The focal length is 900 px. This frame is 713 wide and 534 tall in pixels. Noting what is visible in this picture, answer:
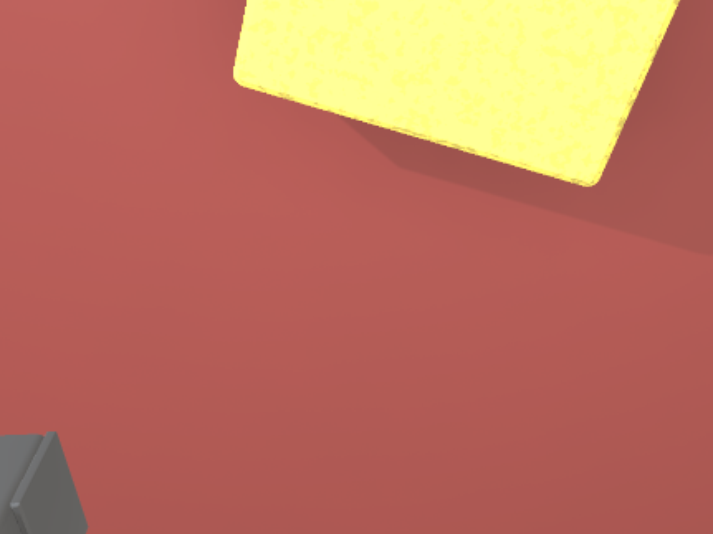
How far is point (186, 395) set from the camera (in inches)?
11.25

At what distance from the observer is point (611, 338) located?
26.1 centimetres

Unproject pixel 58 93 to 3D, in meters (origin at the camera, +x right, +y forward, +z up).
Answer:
(-0.075, 0.237, 0.044)

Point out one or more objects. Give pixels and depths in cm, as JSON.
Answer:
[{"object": "sponge", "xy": [464, 15], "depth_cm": 19.0}]

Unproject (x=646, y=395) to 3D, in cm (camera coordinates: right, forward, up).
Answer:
(8.9, 27.1, -4.0)

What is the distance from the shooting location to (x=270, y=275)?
26.0 cm

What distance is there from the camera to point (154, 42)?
228 millimetres

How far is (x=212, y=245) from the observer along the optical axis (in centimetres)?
25.7

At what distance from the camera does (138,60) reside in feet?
0.757

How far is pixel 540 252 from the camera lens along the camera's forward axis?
24.8 centimetres

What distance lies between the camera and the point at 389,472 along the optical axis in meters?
0.296
